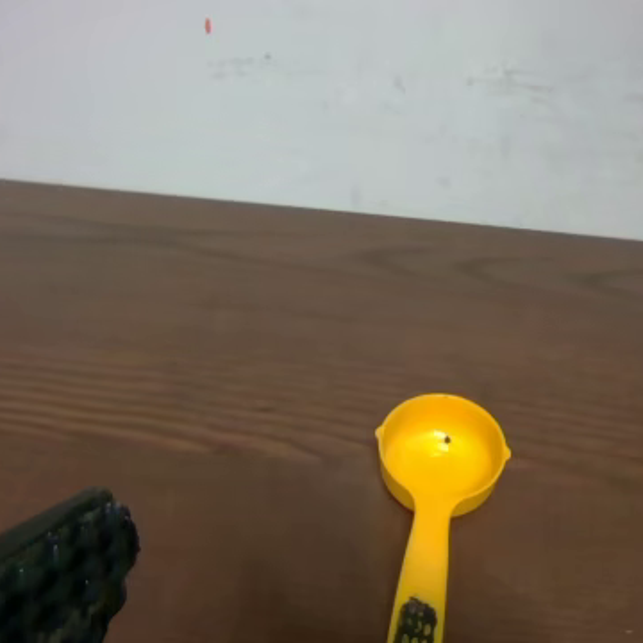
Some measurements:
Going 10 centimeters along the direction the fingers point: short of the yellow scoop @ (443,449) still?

Yes.

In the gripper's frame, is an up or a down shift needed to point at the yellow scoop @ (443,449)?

Shift down.

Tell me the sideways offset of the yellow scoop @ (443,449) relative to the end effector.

Close to 19 millimeters right.

